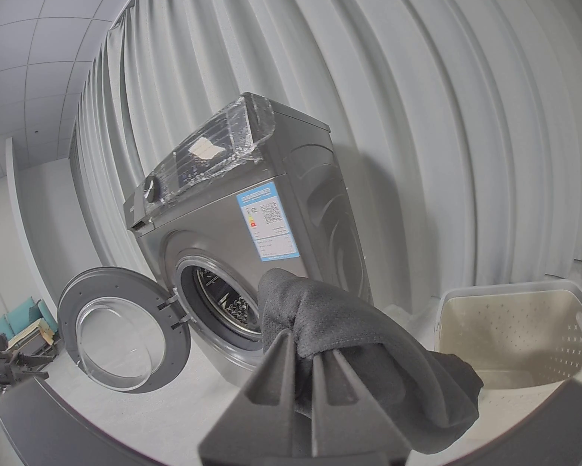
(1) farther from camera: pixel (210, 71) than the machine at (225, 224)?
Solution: yes
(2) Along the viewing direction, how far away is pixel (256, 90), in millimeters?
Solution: 671mm
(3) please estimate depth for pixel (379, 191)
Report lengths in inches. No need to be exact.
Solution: 27in
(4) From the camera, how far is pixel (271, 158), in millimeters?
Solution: 243mm
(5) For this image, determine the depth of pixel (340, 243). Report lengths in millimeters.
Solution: 418mm
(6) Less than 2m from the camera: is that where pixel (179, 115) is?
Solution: yes
